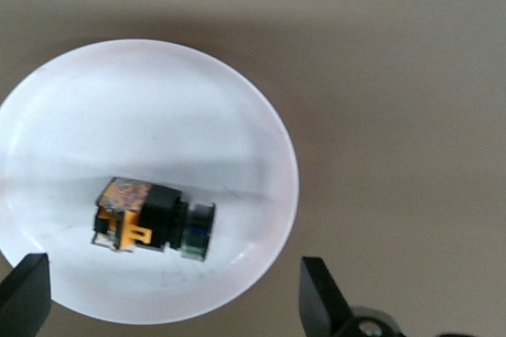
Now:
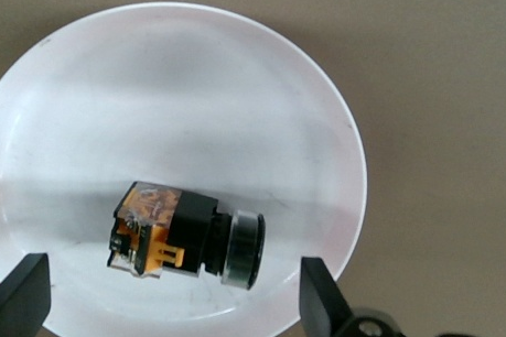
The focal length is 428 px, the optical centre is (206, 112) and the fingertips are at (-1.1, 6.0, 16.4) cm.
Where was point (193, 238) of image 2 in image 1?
[158, 221]
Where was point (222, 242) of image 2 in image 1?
[180, 225]
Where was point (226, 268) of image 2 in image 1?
[184, 244]
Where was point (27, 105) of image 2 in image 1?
[27, 117]
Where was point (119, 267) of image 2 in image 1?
[101, 244]
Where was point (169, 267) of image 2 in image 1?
[140, 244]
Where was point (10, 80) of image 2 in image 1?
[13, 99]
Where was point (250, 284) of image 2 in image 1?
[203, 258]
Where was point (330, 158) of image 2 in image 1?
[269, 158]
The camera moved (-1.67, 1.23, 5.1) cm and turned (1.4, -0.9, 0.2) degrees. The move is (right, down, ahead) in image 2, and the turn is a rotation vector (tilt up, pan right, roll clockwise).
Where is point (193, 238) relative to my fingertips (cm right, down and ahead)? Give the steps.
Match in image 1: (158, 221)
Lens distortion: small
Corrected for the turn = (158, 221) rotated by (-1.4, 0.9, -0.2) degrees = (165, 232)
Shift in x = 165 - 193 = -28 px
Pixels from centre = 165 - 206 = -41 px
Depth = (focal length · move right - pixels from centre · move ahead) / shift = (428 · (-1.67) - (-41) · 5.1) / (-28) = (-714.76 - (-209.1)) / (-28) = -505.66 / (-28) = 18.1 cm
Right of the camera = (x - centre x) · depth / focal length = (193 - 206) · 18.1 / 428 = -0.5 cm
Down from the camera = (y - centre y) · depth / focal length = (238 - 112) · 18.1 / 428 = 5.3 cm
From the fingertips = (right, down, depth) - fingertips = (-0.5, 5.3, 18.1) - (-1.1, 6.0, 16.4) = (0.6, -0.7, 1.7) cm
Between the fingers? no
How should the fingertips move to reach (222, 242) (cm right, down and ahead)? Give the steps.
Match in image 1: (180, 225)
Lens distortion: small
Corrected for the turn = (180, 225) rotated by (-1.4, 0.9, -0.2) degrees = (187, 236)
Shift in x = 187 - 222 = -35 px
Pixels from centre = 187 - 206 = -19 px
Depth = (focal length · move right - pixels from centre · move ahead) / shift = (428 · (-1.67) - (-19) · 5.1) / (-35) = (-714.76 - (-96.9)) / (-35) = -617.86 / (-35) = 17.7 cm
Right of the camera = (x - centre x) · depth / focal length = (222 - 206) · 17.7 / 428 = 0.7 cm
Down from the camera = (y - centre y) · depth / focal length = (242 - 112) · 17.7 / 428 = 5.4 cm
From the fingertips = (right, down, depth) - fingertips = (0.7, 5.4, 17.7) - (-1.1, 6.0, 16.4) = (1.8, -0.6, 1.3) cm
Between the fingers? maybe
